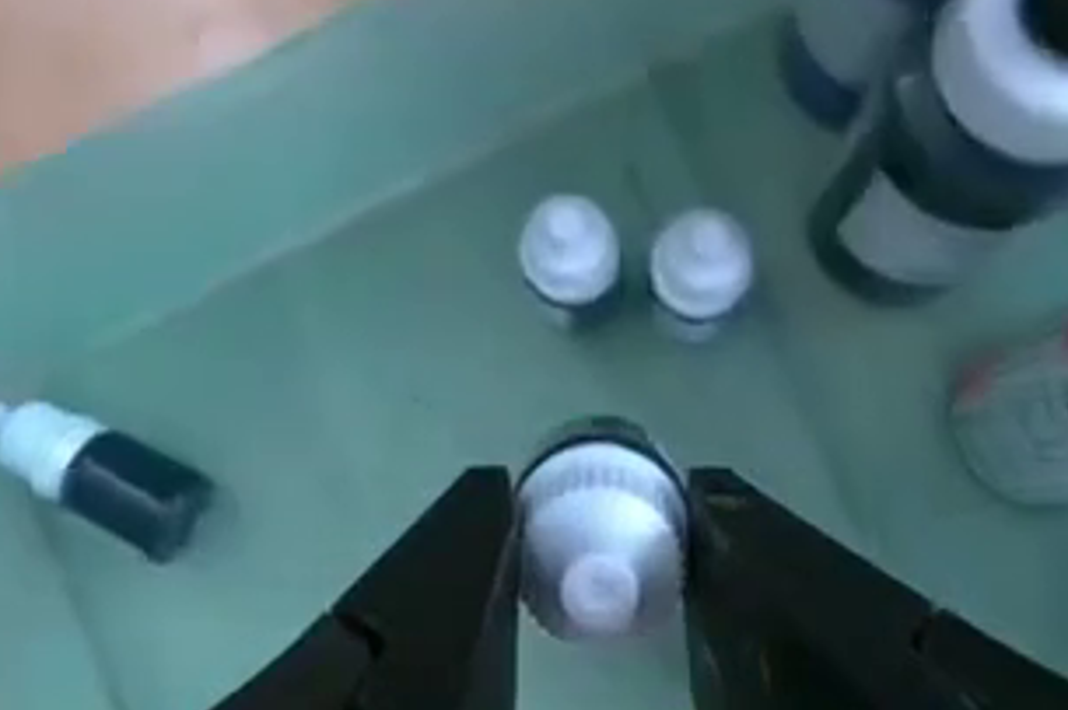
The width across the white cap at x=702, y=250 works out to 1.6 centimetres.
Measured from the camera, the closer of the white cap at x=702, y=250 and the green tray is the white cap.
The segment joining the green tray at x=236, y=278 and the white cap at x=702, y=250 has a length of 10.5 centimetres.
